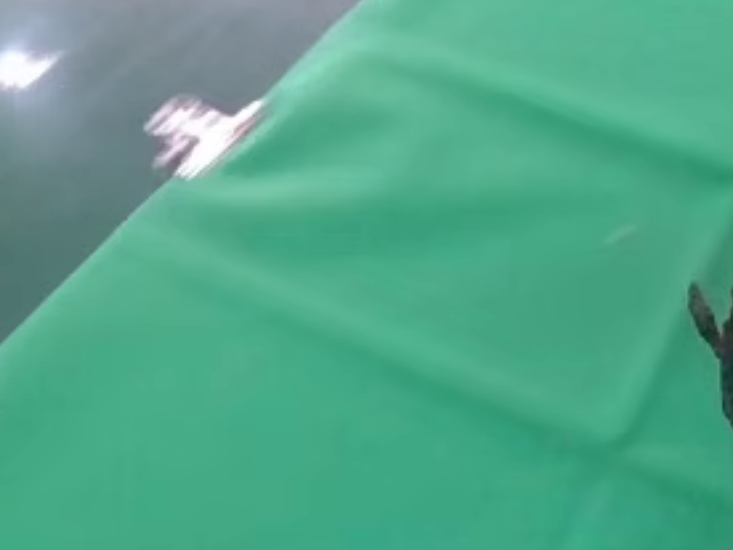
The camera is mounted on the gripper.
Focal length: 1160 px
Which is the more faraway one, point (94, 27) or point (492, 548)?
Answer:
The farther one is point (94, 27).
